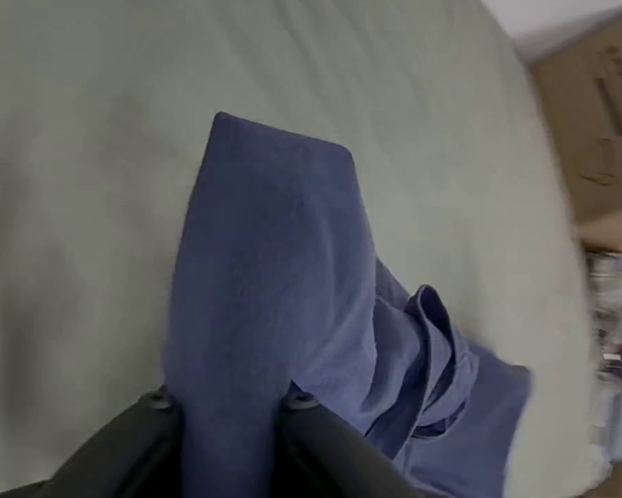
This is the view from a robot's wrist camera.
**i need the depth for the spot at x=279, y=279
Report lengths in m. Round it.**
0.10 m, roughly.

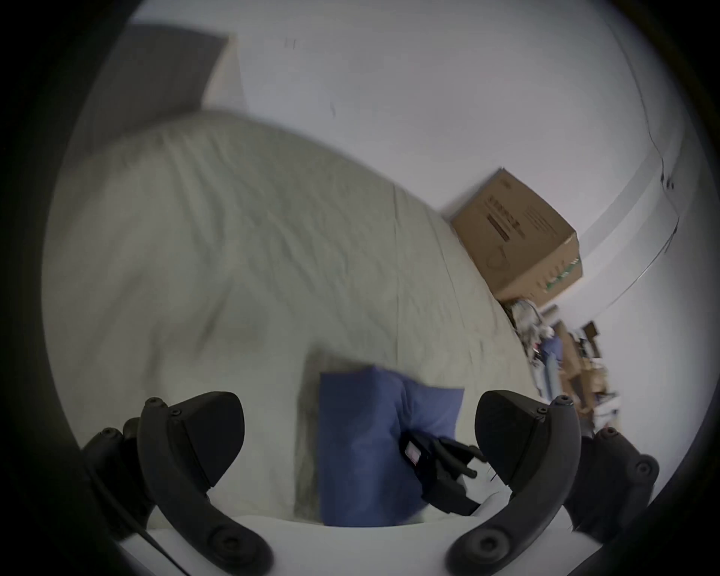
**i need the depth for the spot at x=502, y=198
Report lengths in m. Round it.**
0.91 m, roughly.

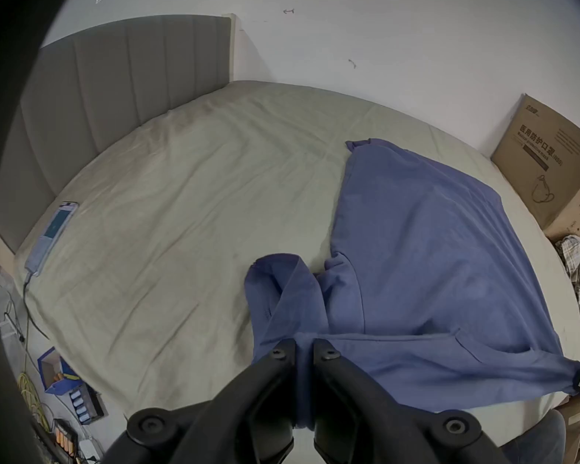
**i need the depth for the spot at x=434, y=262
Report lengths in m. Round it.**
0.23 m, roughly.

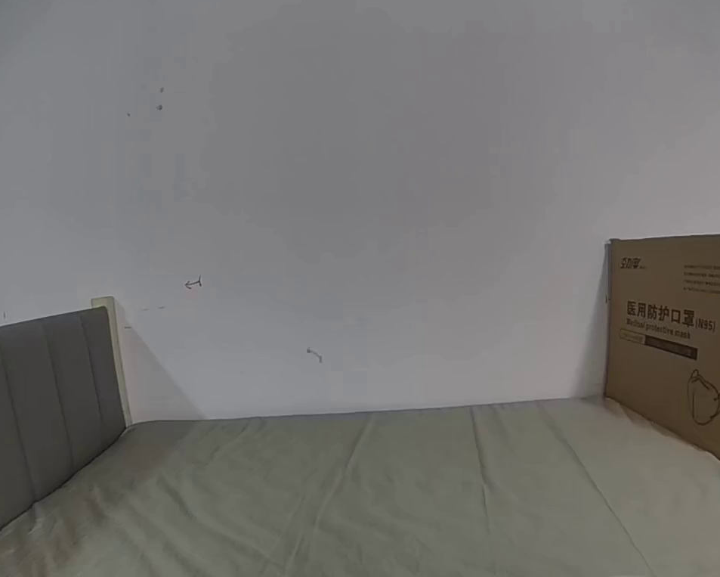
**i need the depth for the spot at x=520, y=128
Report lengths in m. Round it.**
1.20 m, roughly.

